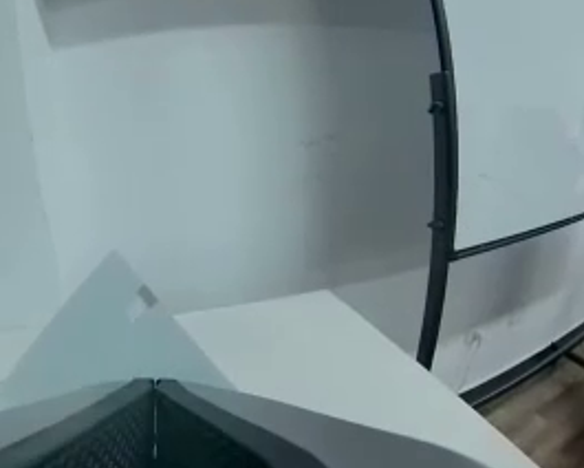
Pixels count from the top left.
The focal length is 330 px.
Find the depth of point column 104, row 206. A rough figure will do.
651 mm.
Find the depth of point column 219, row 177. A rough figure will do.
743 mm.
Find the depth of point column 181, row 25. A rough figure will do.
634 mm.
Find the depth of point column 76, row 109. A rough figure will do.
579 mm.
